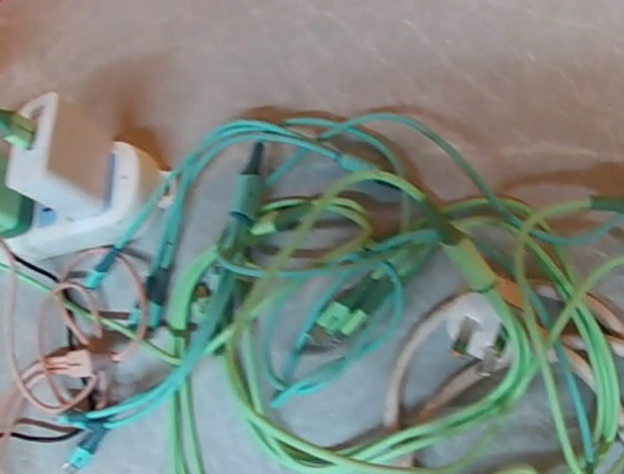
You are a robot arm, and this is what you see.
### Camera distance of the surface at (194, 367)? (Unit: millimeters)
261 millimeters

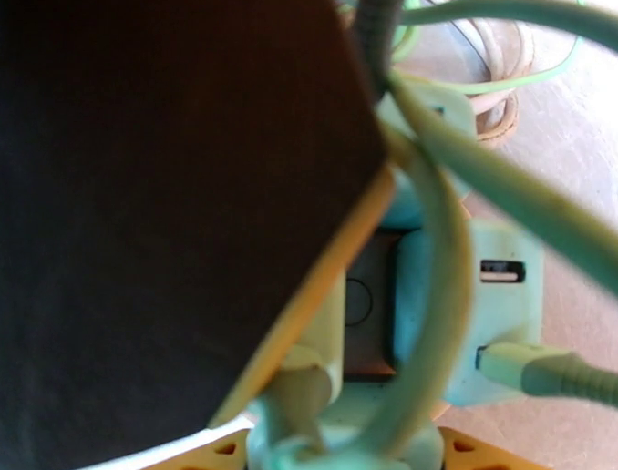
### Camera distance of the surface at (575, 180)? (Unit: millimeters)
147 millimeters

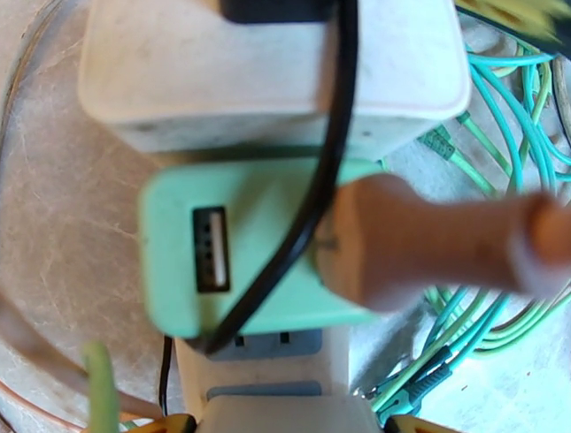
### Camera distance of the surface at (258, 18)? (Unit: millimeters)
49 millimeters

